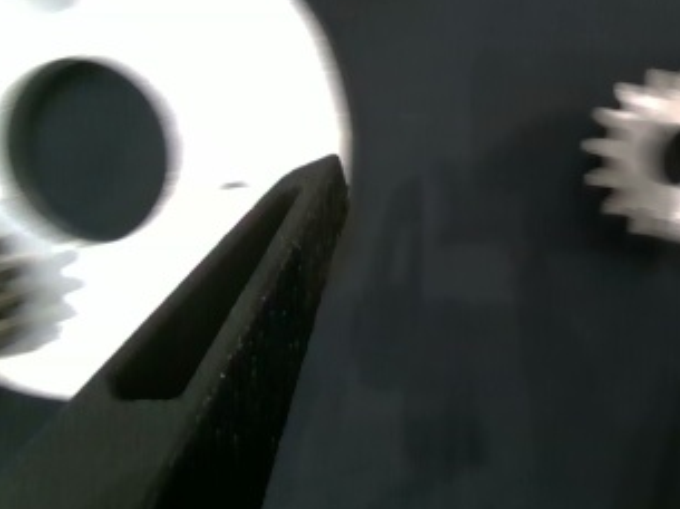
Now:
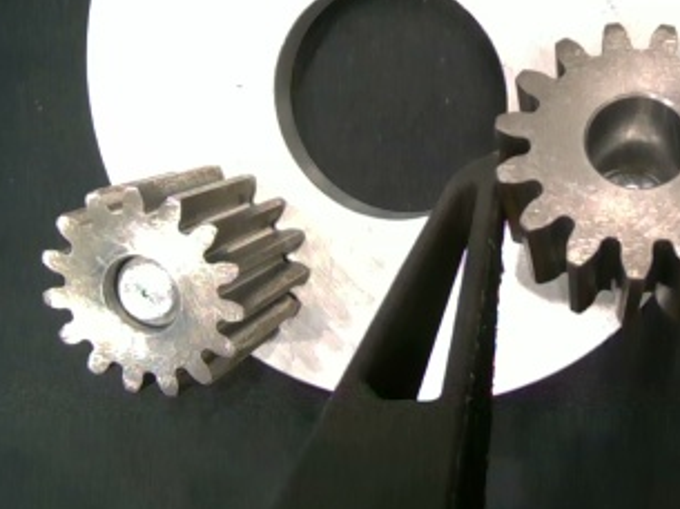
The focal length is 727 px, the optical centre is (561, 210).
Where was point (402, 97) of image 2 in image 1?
[105, 150]
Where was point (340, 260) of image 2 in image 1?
[53, 284]
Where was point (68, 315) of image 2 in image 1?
out of view
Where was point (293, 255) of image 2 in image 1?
[9, 283]
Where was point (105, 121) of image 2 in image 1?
out of view
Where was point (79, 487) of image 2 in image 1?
out of view
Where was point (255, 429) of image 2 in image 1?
out of view
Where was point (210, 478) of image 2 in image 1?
out of view
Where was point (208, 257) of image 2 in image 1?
out of view
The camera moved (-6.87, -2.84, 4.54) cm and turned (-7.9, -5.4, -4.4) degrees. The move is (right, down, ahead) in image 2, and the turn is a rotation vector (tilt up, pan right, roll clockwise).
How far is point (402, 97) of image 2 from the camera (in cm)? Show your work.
In image 1: (105, 150)
Lens distortion: small
Corrected for the turn = (105, 150) rotated by (7.9, 5.4, 4.4) degrees = (195, 22)
Disparity in x = 195 − 402 = -207 px
Pixels from centre = 195 − 561 = -366 px
Depth = (focal length × move right − pixels from centre × move ahead) ÷ disparity = (727 × (-6.87) − (-366) × 4.54) ÷ (-207) = (-4994.49 − (-1661.64)) ÷ (-207) = -3332.85 ÷ (-207) = 16.1 cm
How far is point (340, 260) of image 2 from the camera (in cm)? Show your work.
In image 1: (53, 284)
Lens distortion: small
Corrected for the turn = (53, 284) rotated by (7.9, 5.4, 4.4) degrees = (149, 148)
Disparity in x = 149 − 340 = -191 px
Pixels from centre = 149 − 561 = -412 px
Depth = (focal length × move right − pixels from centre × move ahead) ÷ disparity = (727 × (-6.87) − (-412) × 4.54) ÷ (-191) = (-4994.49 − (-1870.48)) ÷ (-191) = -3124.01 ÷ (-191) = 16.4 cm
